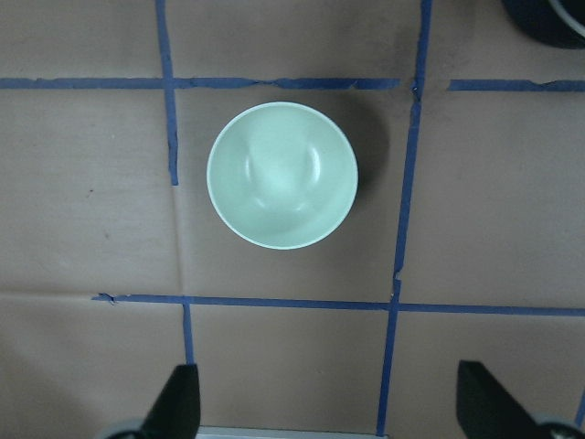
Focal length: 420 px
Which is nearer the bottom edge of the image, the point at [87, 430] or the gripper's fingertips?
The point at [87, 430]
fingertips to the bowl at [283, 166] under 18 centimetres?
No
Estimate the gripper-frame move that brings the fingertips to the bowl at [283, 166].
2.4 centimetres left / 8.6 centimetres up / 27.0 centimetres forward
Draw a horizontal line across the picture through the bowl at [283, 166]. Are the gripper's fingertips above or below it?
Below
